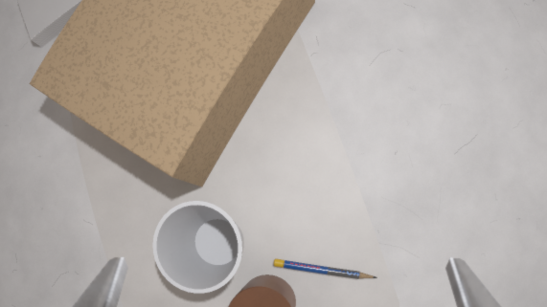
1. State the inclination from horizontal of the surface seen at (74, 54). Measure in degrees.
0°
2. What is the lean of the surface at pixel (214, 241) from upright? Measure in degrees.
90°
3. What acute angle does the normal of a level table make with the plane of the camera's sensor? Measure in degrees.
80°
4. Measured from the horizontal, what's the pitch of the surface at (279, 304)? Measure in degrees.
0°
